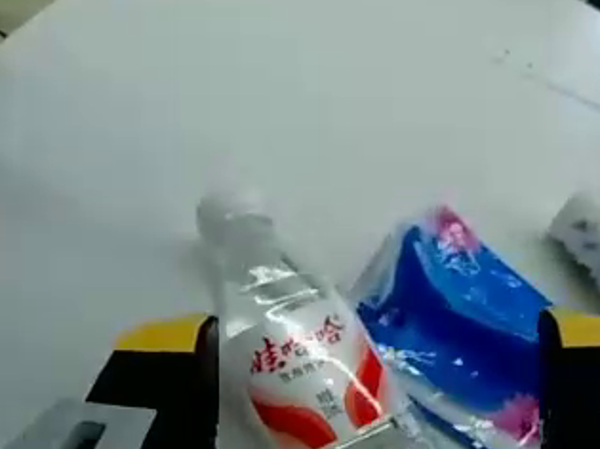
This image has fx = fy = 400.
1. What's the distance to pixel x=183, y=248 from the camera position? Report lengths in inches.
About 8.0 in.
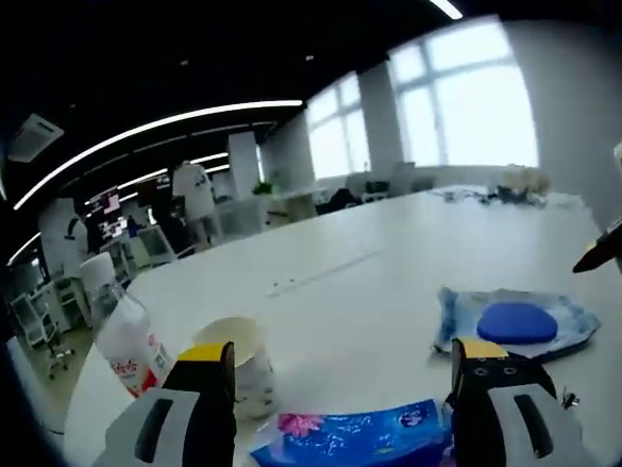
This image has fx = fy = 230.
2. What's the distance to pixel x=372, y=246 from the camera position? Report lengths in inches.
About 21.8 in.
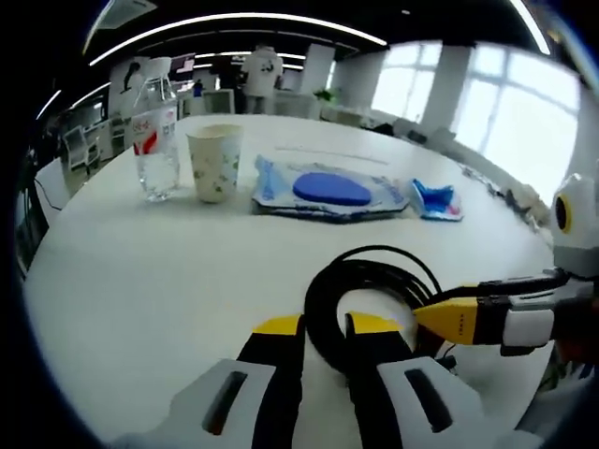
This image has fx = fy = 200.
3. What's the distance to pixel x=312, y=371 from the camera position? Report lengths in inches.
About 3.9 in.
